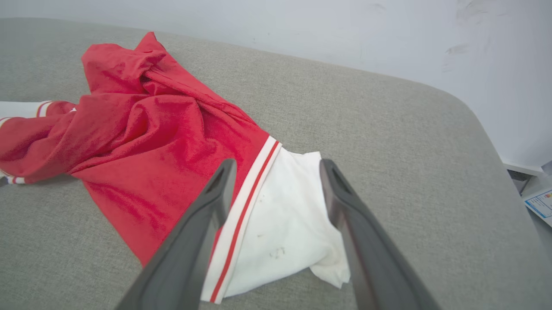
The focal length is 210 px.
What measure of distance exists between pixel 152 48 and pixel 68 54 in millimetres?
175

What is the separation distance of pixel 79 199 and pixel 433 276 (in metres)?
0.340

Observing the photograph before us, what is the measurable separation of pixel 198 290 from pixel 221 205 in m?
0.030

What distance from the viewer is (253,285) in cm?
16.8

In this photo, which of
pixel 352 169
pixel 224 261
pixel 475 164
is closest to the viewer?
pixel 224 261

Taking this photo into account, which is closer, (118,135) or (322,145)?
(118,135)

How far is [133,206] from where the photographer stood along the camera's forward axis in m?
0.178

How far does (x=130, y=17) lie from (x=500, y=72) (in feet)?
3.141

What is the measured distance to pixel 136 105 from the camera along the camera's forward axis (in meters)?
0.215

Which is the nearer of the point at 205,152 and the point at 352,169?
the point at 205,152

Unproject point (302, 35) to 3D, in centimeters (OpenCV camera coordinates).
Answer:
(7.0, -28.9, 51.5)

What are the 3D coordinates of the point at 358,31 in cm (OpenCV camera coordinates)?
(19.3, -28.1, 47.8)

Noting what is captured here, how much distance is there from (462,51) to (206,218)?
2.099 ft

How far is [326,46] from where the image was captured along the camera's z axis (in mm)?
521

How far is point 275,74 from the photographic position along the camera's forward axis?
34.3 centimetres

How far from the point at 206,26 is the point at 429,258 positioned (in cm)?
64.7

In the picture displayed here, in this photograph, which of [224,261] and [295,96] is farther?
[295,96]

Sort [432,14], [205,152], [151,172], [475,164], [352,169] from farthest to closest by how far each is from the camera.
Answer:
1. [432,14]
2. [475,164]
3. [352,169]
4. [205,152]
5. [151,172]

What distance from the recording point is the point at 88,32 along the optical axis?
393mm

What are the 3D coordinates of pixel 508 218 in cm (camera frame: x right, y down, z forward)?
(27.2, 7.7, 22.9)

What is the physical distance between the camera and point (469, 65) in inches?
18.52

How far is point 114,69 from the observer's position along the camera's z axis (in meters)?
0.251

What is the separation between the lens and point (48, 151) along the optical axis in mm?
182
